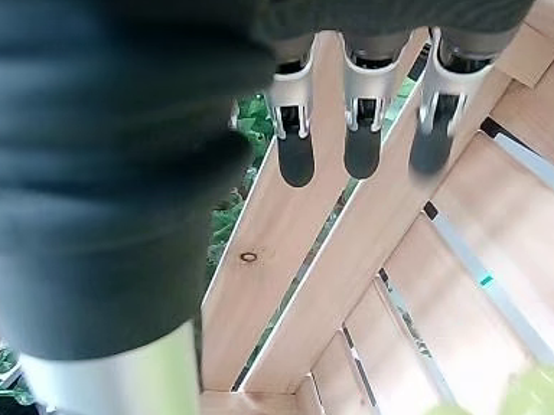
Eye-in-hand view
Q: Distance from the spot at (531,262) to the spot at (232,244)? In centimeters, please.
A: roughly 19.5 centimeters
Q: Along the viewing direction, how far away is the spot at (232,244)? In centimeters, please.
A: Somewhere near 33.5 centimeters.
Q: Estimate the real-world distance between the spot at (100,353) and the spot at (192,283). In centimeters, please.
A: ~1.6 centimeters
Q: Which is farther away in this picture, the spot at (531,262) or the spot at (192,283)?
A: The spot at (531,262), it's more distant.
